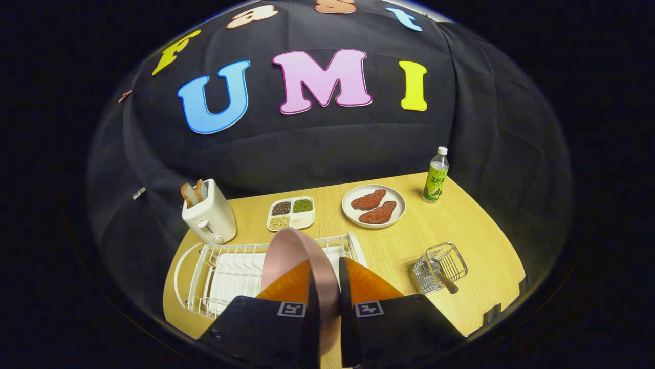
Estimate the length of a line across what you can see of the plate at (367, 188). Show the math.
Actual size: about 20.6 cm
Edge pixels: (342, 206), (406, 206)
Size in the image = 406 - 342 = 64 px
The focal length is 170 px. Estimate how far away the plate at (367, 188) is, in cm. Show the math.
Distance = focal length * actual size / size in the image = 170 * 20.6 / 64 = 54.7 cm
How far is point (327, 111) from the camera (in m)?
0.532
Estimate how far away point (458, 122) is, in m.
0.656
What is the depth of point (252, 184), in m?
0.639
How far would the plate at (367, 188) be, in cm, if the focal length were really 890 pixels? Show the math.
Distance = focal length * actual size / size in the image = 890 * 20.6 / 64 = 286.5 cm
